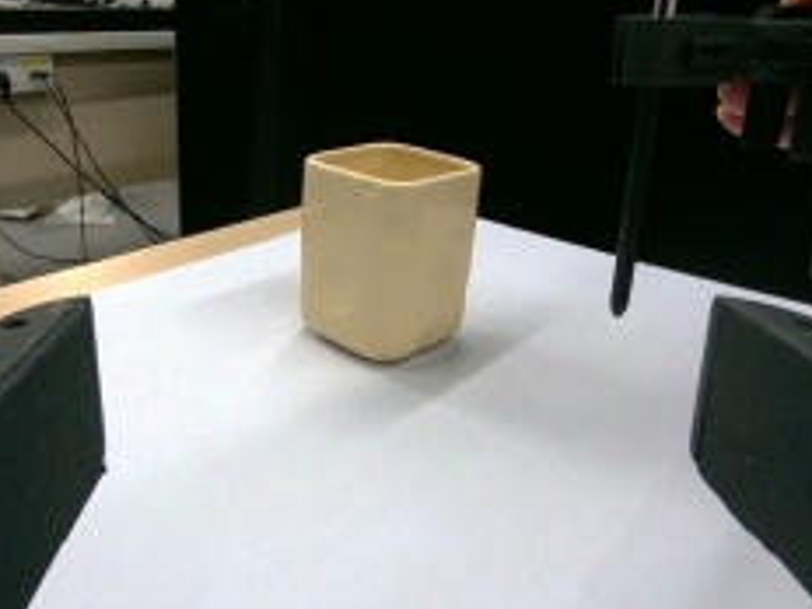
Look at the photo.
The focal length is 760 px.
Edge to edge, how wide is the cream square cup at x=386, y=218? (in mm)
The cream square cup at x=386, y=218: about 98 millimeters.
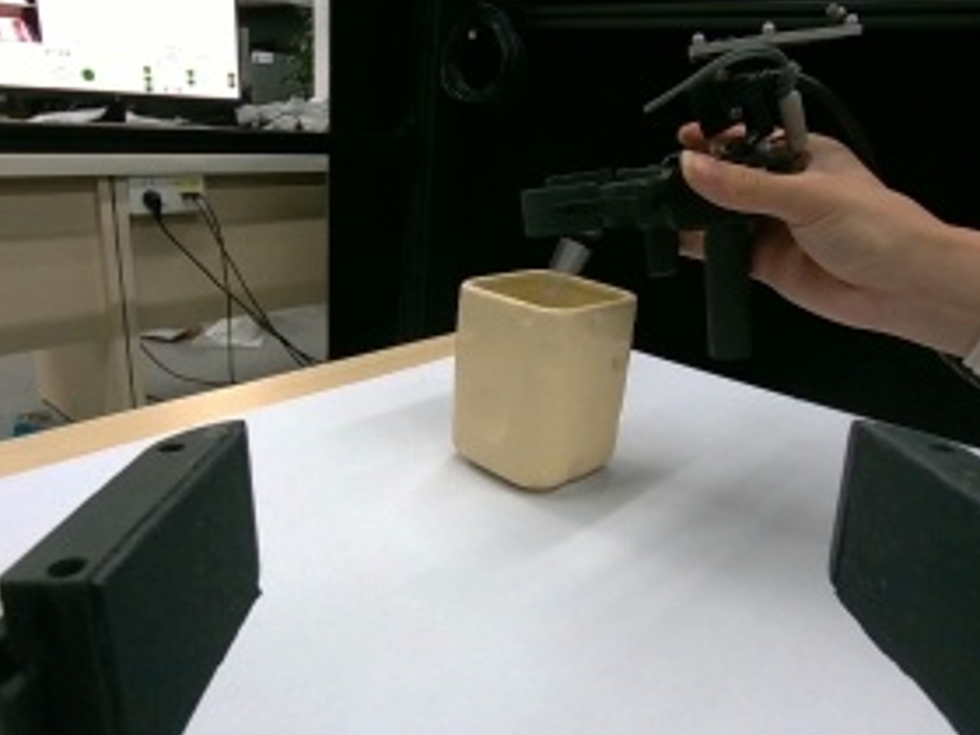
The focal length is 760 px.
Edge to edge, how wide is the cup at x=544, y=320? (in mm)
The cup at x=544, y=320: about 97 millimeters.
